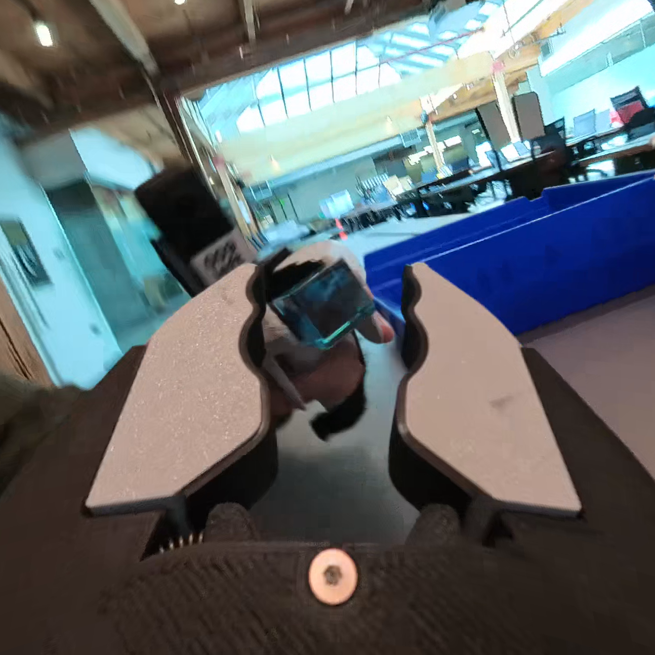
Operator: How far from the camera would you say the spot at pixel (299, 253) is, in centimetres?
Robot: Approximately 21.1cm.
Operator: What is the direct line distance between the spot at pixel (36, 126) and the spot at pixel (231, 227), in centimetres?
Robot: Straight line: 581.1cm.
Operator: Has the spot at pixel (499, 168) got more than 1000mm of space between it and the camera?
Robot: Yes
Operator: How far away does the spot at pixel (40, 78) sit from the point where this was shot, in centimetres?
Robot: Approximately 428.5cm.
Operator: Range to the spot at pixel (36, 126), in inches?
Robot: That's 177.9in.
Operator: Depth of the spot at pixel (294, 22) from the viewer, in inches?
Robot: 181.7in from the camera.
